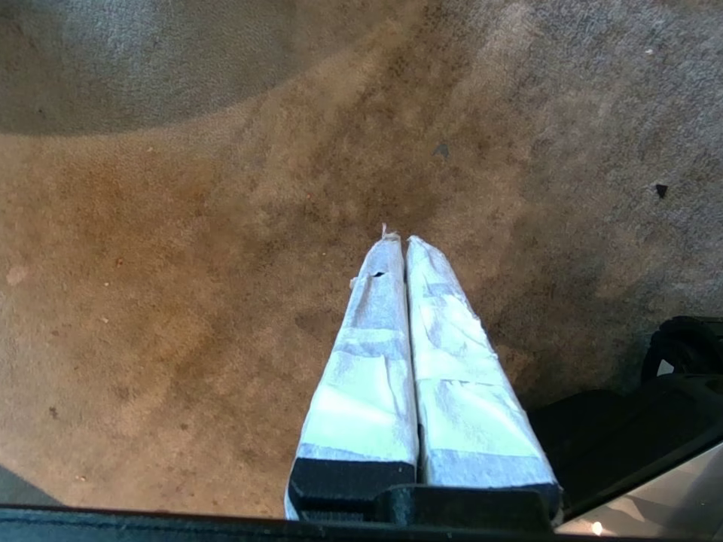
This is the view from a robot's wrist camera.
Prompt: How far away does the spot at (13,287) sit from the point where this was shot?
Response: 56.1 centimeters

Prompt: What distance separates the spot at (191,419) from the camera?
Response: 59.6 centimeters

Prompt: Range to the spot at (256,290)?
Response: 55.2 centimeters

